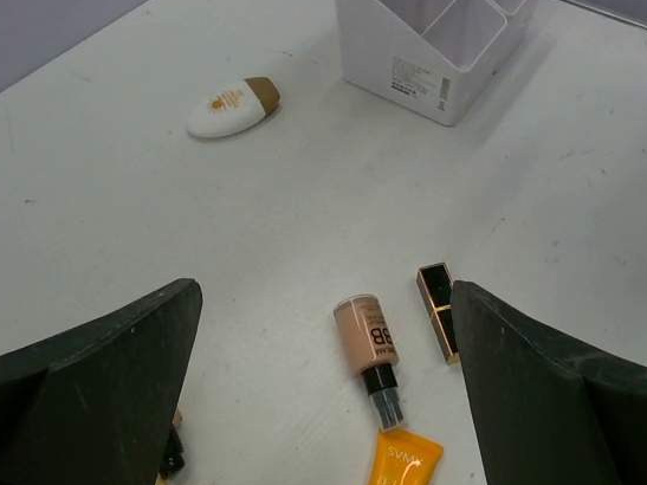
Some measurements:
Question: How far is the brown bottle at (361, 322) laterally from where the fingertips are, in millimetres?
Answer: right 20

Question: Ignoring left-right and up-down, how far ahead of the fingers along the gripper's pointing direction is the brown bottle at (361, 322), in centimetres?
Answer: 8.5

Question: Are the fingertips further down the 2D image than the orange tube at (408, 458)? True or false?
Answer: False.

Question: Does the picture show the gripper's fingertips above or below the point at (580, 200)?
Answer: Below.

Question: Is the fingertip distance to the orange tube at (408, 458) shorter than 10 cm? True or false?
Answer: False.

